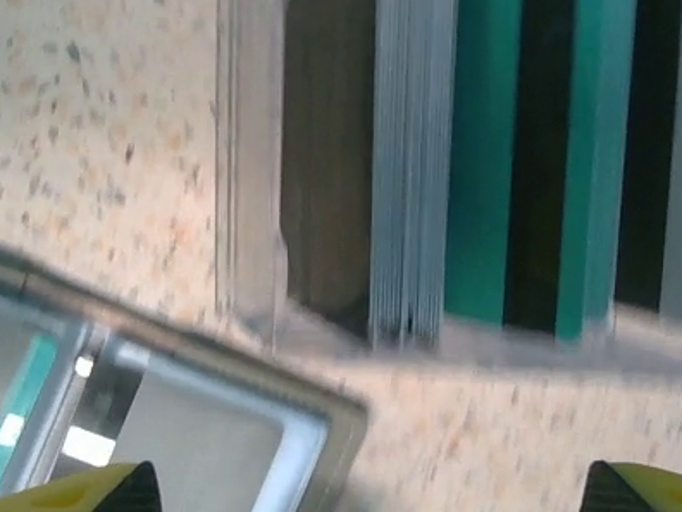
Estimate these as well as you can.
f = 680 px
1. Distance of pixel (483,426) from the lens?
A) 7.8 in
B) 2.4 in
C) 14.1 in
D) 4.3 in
A
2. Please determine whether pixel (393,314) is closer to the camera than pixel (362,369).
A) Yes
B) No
A
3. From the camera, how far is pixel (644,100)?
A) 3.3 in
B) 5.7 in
B
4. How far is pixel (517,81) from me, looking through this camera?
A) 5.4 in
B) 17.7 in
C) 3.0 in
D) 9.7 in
A
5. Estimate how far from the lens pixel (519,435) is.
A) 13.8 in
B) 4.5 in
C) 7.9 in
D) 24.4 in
C
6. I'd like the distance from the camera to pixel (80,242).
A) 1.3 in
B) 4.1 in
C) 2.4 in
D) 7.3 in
D
